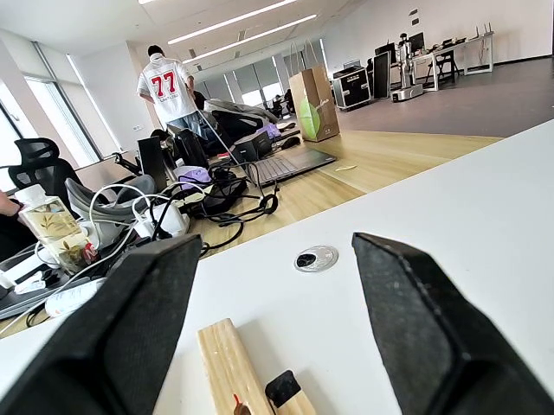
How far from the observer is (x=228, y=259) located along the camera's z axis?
1.357 feet

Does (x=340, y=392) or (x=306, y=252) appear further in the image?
(x=306, y=252)

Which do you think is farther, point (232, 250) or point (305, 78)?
point (305, 78)

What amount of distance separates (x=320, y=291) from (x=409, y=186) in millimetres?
270

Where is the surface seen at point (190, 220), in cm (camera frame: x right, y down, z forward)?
(-22.3, -0.8, 67.6)

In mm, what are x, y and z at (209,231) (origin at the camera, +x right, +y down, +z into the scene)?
(-147, 18, 569)

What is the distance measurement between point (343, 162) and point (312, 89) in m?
0.503

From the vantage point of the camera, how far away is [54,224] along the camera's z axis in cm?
49.5

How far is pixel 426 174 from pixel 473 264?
25.1 cm

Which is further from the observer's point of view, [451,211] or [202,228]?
[202,228]

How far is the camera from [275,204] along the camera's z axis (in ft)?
1.827

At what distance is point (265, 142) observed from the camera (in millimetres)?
1236

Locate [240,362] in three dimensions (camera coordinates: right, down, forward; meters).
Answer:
(-0.030, 0.113, 0.214)

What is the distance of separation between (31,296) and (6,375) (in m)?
0.222

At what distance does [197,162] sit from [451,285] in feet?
3.892

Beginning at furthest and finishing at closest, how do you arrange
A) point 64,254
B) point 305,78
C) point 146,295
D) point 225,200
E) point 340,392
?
point 305,78 → point 225,200 → point 64,254 → point 340,392 → point 146,295

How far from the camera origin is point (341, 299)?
0.268 m

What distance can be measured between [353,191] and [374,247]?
1.500 ft

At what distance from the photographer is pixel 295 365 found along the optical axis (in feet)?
0.724

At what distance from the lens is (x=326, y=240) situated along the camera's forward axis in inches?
14.72

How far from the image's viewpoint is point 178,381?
0.796 feet

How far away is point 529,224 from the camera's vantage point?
0.916 ft

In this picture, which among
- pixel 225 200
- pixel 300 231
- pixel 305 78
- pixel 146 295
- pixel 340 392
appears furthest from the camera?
pixel 305 78
